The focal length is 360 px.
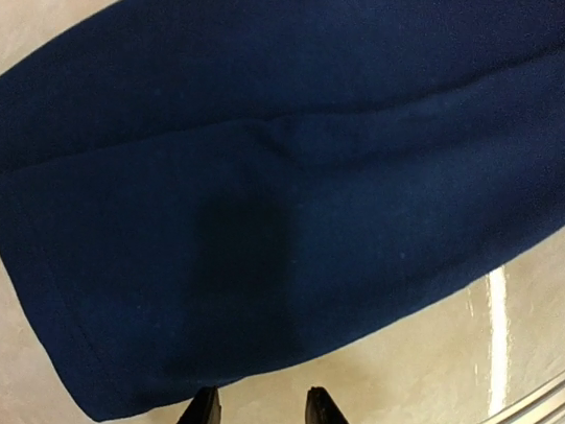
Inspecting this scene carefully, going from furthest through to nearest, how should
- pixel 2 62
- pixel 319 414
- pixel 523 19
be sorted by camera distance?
pixel 523 19 → pixel 2 62 → pixel 319 414

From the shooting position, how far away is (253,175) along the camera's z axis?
151mm

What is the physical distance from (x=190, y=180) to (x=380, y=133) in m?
0.09

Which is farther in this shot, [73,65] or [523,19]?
[523,19]

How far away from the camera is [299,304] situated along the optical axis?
159 mm

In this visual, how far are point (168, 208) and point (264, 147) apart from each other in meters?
0.05

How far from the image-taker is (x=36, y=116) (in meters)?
0.14

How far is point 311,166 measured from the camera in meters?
0.15

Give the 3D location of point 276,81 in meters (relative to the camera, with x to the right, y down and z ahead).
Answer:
(-0.002, -0.057, 0.148)

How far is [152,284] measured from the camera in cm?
15.1

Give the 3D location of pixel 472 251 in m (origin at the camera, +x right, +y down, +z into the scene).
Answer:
(0.100, 0.020, 0.168)

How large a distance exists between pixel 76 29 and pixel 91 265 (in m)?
0.11

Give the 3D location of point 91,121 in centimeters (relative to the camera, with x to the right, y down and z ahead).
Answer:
(-8.5, -4.1, 14.0)

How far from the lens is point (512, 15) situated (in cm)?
15.6

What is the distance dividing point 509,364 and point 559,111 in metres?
0.16

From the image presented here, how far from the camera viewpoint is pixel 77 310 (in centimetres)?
14.9

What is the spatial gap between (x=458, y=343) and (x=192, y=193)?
6.46 inches

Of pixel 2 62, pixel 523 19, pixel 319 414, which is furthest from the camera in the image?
pixel 523 19

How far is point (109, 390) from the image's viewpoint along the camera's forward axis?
153 mm

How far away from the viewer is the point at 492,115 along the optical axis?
16.1cm

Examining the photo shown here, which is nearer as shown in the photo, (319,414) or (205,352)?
(319,414)

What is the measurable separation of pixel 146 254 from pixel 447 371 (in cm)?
17.6
